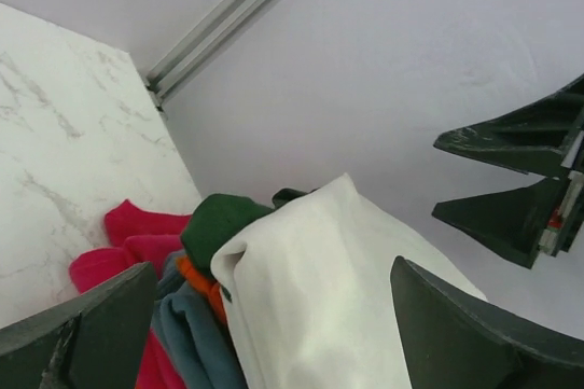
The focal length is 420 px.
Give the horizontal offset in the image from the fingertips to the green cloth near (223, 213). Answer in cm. 2.3 centimeters to the left
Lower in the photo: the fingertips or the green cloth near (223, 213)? the fingertips
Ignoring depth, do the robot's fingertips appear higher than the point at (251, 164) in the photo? no
